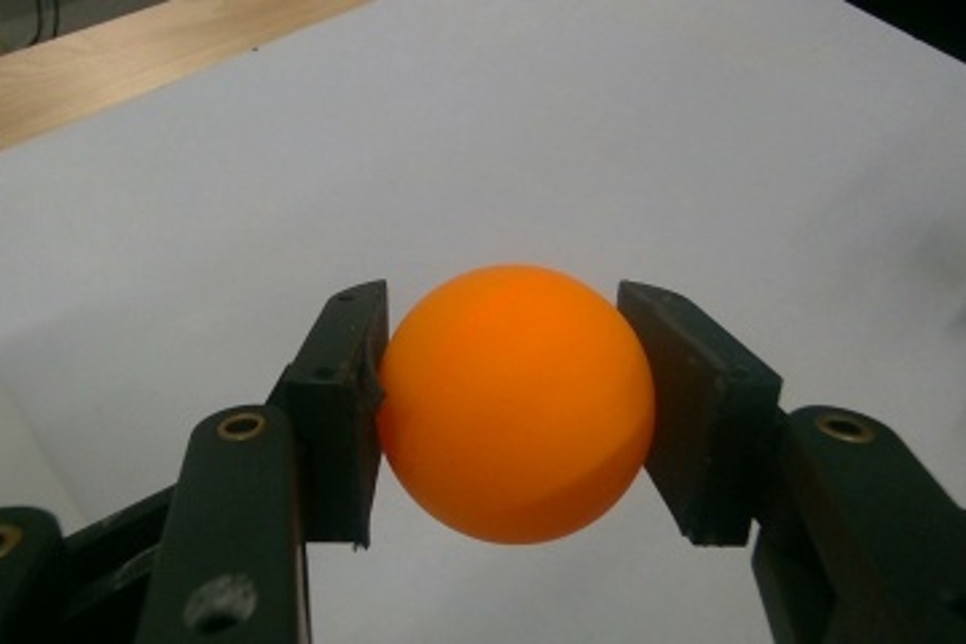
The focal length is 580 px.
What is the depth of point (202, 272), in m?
0.26
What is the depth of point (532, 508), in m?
0.08
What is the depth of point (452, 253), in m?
0.28
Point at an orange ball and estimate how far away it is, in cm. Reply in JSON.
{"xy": [519, 403], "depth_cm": 7.9}
